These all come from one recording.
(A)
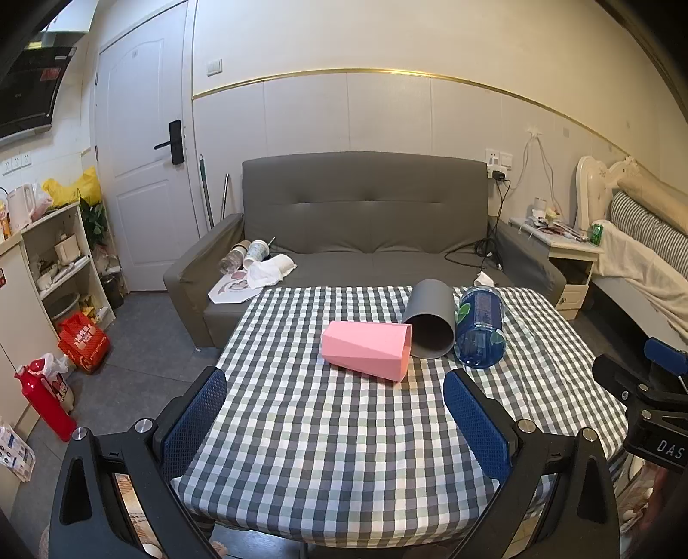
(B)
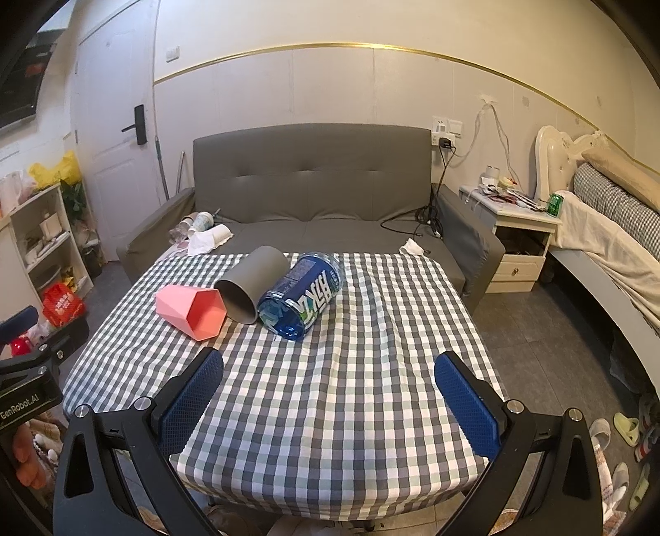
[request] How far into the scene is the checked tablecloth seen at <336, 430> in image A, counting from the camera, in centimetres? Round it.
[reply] Approximately 24 centimetres
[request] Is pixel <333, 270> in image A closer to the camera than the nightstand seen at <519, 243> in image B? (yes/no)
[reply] Yes
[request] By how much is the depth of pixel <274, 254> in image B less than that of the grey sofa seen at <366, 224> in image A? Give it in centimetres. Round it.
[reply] 77 centimetres
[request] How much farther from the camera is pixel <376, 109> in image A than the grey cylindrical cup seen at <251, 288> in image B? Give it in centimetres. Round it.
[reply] 69 centimetres
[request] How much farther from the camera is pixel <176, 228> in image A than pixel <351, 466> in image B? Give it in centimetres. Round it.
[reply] 114 centimetres
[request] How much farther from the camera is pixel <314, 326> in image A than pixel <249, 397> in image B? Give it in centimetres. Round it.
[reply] 16 centimetres
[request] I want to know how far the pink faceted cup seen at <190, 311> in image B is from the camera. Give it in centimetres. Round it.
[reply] Approximately 26 centimetres
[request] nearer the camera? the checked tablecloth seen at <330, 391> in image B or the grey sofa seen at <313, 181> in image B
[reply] The checked tablecloth
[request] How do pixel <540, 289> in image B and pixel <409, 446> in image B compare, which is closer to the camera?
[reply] Pixel <409, 446> in image B
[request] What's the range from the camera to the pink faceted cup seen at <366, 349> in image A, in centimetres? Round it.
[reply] Approximately 27 centimetres
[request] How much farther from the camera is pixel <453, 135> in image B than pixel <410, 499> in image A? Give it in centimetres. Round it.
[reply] 84 centimetres
